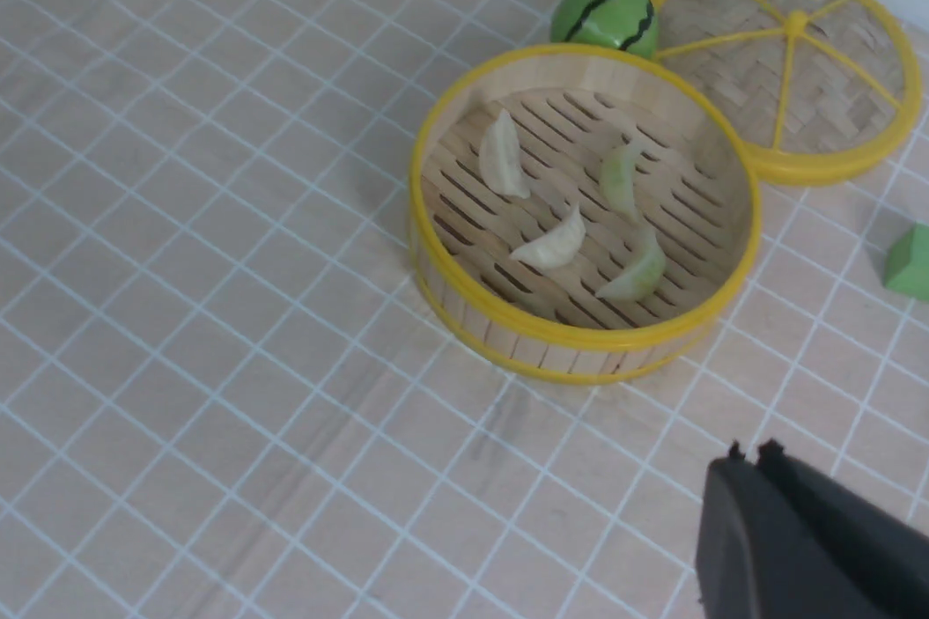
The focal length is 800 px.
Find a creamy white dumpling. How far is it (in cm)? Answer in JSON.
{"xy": [502, 172], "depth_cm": 52.5}
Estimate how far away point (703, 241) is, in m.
0.519
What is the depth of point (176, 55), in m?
0.619
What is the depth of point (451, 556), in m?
0.463
